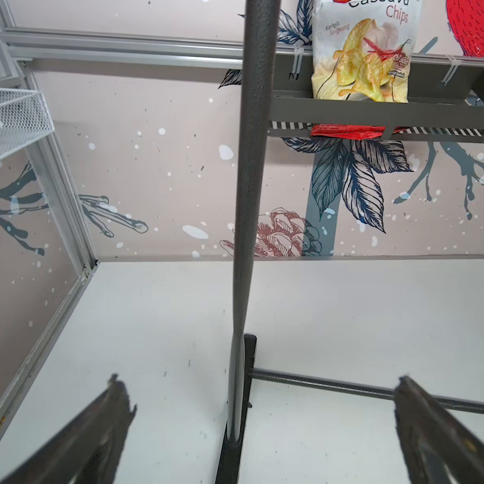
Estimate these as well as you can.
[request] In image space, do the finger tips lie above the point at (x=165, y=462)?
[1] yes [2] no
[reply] [1]
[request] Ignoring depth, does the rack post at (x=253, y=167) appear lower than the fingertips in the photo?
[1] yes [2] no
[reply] [2]
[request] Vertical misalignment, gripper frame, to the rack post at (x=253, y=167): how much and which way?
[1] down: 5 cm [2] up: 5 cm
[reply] [2]
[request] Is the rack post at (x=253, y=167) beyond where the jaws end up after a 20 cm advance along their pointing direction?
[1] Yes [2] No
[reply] [2]
